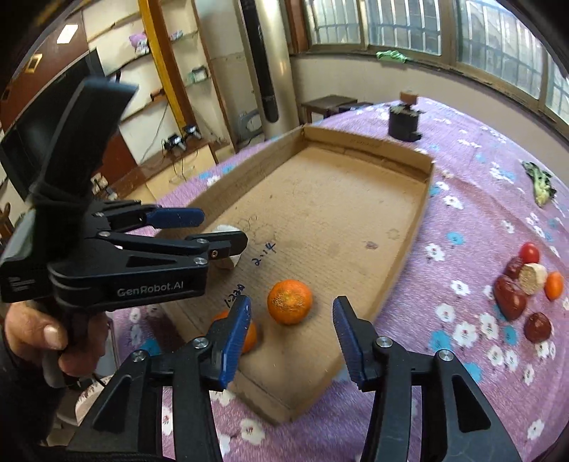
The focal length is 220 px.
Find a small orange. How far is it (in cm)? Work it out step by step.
Position in the image: (289, 300)
Opposite edges: (267, 302), (312, 302)
Apparent size = 312 - 267 = 45 px
Physical size ~ 3.0 cm
Distance from the camera = focal length * physical size / apparent size = 220 * 3.0 / 45 = 14.7 cm
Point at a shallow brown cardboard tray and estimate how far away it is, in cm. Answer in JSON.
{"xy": [338, 203], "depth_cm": 22.0}
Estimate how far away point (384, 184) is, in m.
0.231
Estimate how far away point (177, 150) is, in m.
1.425
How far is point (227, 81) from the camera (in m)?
1.437
